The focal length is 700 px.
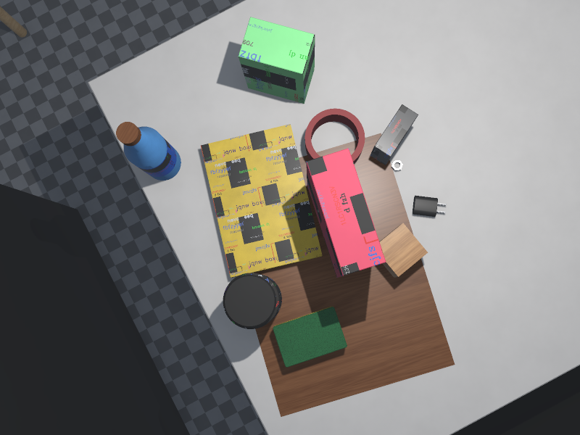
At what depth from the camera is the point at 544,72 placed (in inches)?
45.75

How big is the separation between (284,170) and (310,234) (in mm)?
112

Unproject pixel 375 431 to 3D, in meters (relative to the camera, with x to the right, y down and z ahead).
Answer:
(0.136, 0.341, 1.113)

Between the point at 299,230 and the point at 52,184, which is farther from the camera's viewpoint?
the point at 52,184

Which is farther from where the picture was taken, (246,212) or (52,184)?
(52,184)

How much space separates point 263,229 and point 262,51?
0.284 m

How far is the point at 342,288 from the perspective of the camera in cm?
113.6

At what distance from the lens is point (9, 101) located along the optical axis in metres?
1.980

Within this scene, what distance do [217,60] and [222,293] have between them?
0.393 m

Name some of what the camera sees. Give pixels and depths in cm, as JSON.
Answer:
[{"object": "box", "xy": [278, 59], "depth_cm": 100.7}, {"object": "charger", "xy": [425, 206], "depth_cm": 112.8}, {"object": "jar", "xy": [251, 300], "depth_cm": 100.2}]

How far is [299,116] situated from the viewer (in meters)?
1.167

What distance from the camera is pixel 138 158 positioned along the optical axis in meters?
1.005

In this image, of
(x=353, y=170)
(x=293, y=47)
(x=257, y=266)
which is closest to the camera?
(x=353, y=170)

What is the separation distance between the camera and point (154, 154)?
3.319 feet

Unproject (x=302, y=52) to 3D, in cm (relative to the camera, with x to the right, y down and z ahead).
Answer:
(1.8, -23.8, 100.7)

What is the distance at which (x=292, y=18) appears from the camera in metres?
1.184

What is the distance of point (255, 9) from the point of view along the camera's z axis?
46.74 inches

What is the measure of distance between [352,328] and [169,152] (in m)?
0.405
